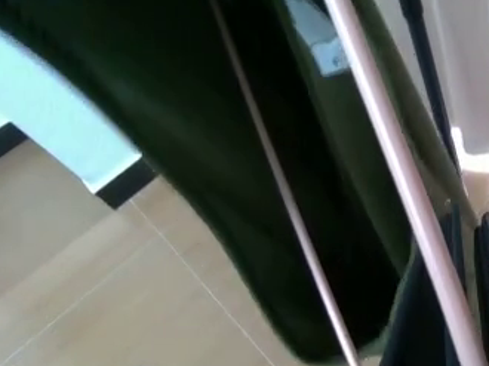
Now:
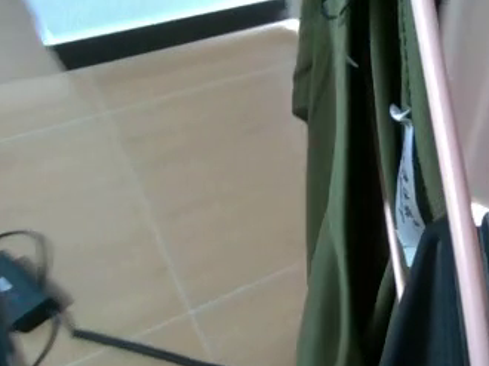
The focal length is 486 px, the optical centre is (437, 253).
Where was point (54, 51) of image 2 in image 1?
[99, 196]
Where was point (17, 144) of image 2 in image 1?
[101, 292]
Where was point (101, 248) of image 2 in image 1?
[201, 361]
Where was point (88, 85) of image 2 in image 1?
[138, 213]
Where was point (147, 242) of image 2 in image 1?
[237, 341]
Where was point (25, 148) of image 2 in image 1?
[109, 293]
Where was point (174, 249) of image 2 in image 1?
[263, 339]
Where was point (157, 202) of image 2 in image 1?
[233, 300]
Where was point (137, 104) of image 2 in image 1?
[183, 215]
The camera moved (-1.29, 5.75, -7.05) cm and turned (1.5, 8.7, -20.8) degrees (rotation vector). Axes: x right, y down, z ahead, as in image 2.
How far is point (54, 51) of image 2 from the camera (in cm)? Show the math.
Same point in image 1: (99, 196)
Lens distortion: too large to triangulate
Estimated depth ≈ 159.4 cm
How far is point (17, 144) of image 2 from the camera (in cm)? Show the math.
Same point in image 1: (101, 292)
Lens distortion: too large to triangulate
Estimated depth ≈ 139.2 cm
